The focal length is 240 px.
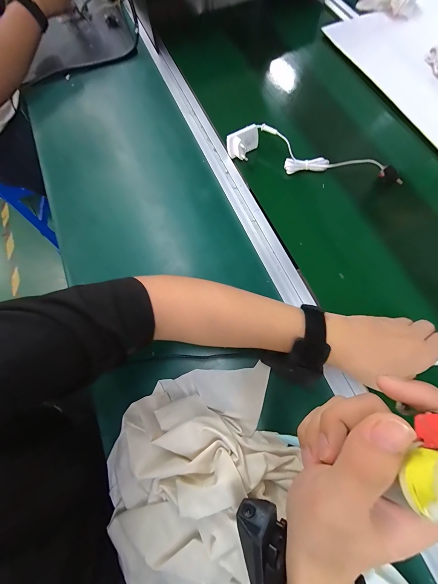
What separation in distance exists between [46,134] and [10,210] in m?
1.372

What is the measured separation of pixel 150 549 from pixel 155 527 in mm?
18

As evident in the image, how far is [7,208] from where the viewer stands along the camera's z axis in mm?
1473

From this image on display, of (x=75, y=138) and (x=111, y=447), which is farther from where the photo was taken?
(x=75, y=138)

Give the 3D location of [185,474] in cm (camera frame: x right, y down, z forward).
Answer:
(-3.6, 19.5, 26.2)

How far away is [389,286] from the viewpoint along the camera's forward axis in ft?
1.471

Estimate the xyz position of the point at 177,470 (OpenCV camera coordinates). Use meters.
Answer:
(-0.044, 0.189, 0.260)

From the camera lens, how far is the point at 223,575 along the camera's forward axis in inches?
9.62

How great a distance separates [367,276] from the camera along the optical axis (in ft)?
1.516

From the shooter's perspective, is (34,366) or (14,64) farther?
(14,64)

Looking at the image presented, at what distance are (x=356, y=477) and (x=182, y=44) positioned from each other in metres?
0.960

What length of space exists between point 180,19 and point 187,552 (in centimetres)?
105.7

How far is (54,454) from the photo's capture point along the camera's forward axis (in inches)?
9.80

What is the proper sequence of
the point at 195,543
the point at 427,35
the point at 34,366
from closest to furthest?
1. the point at 34,366
2. the point at 195,543
3. the point at 427,35

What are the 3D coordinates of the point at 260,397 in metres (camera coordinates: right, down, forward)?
(0.054, 0.138, 0.318)

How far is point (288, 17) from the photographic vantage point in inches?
32.16

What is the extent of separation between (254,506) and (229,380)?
14.2 cm

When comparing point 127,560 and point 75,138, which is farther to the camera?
point 75,138

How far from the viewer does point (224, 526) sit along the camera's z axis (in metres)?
0.244

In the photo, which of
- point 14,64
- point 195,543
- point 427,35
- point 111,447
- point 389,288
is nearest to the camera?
point 195,543

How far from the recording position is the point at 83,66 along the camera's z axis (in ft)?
1.886

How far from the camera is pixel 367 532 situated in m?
0.115

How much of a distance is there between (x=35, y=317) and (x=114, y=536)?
10.46 inches
